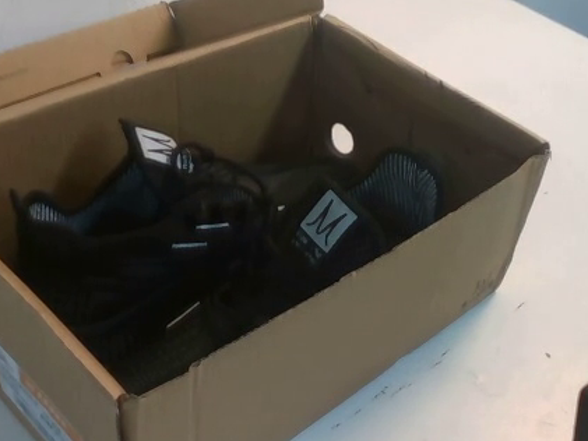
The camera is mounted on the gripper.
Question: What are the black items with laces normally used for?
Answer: Wearing on the feet

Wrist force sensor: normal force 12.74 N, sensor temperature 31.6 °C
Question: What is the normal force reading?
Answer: The normal force reading is 12.74 N.

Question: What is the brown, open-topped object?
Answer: It is a cardboard box.

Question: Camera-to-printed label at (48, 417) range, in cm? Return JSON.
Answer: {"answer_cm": 43.5}

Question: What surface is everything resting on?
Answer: A white tabletop

